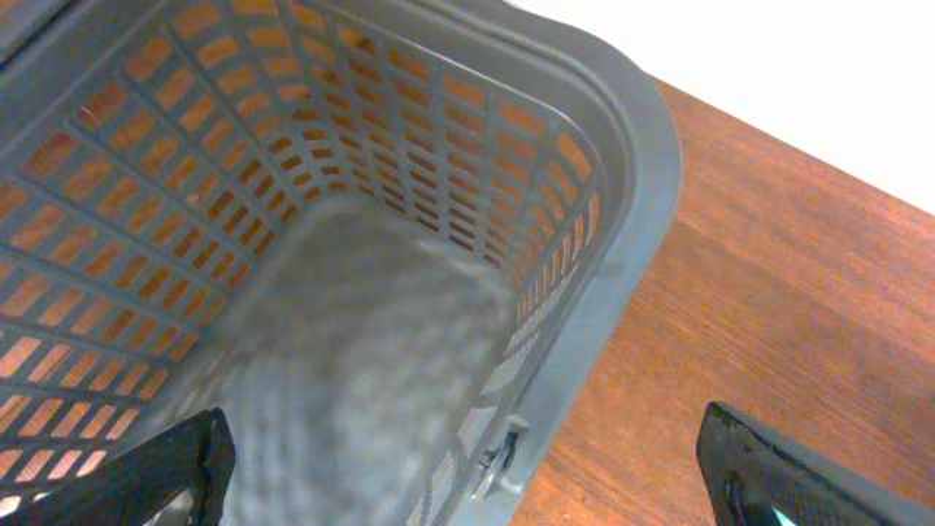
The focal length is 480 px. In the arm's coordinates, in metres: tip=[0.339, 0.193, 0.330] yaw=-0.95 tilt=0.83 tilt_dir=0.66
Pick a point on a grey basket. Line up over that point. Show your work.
Grey basket: at (238, 133)
Spot straight below the gripper: (473, 439)
Error right in the picture ≈ -0.179 m
Error up in the picture ≈ 0.212 m
Picture right, in the arm's axes = (cos(yaw), sin(yaw)) = (cos(-0.95), sin(-0.95)) = (0.582, -0.813)
Picture up, in the arm's axes = (-sin(yaw), cos(yaw)) = (0.813, 0.582)
Move = error right * picture right + error up * picture up = -0.179 * (0.582, -0.813) + 0.212 * (0.813, 0.582) = (0.068, 0.269) m
Goal = tip + move = (0.339, 0.193) + (0.068, 0.269) = (0.407, 0.462) m
Distance to move = sqrt(0.068^2 + 0.269^2) = 0.277 m
Lined up before the move (within 0.02 m)? 0.277 >= 0.02, so no
